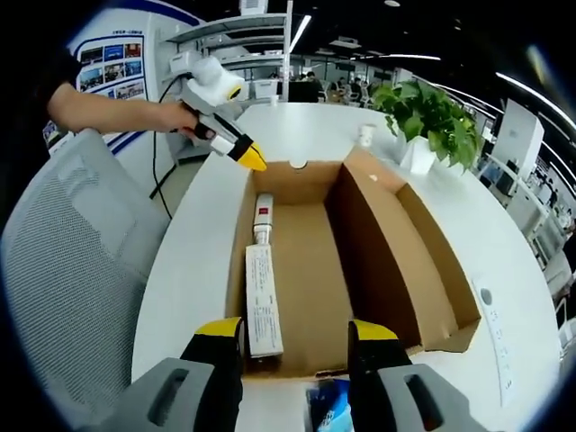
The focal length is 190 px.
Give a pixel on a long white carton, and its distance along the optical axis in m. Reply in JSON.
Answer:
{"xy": [261, 301], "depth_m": 0.160}

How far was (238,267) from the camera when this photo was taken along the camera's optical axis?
181 millimetres

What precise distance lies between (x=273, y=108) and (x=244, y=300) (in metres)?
1.271

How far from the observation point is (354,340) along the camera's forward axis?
8.5 cm

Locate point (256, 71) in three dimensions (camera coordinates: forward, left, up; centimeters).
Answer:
(334.2, 94.0, 389.3)

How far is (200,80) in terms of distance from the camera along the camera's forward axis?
162 millimetres

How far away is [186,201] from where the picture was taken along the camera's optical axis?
1.205ft

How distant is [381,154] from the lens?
1.893ft

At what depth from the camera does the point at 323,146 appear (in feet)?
1.900

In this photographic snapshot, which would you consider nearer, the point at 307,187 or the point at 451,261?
the point at 451,261

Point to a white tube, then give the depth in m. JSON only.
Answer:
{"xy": [261, 220], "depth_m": 0.281}

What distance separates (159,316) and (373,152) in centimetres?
71.7

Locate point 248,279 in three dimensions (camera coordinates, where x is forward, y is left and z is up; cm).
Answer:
(17.6, 4.5, -4.6)

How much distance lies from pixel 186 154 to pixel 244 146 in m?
2.448

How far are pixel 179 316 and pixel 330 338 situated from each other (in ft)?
0.637

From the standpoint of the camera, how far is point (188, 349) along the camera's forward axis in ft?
0.219

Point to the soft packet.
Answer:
[328,407]

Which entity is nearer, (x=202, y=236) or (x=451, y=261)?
(x=451, y=261)

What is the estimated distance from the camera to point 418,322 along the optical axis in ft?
0.402

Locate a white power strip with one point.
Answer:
(493, 337)

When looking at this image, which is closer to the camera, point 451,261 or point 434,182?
point 451,261

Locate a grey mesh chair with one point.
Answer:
(63, 297)
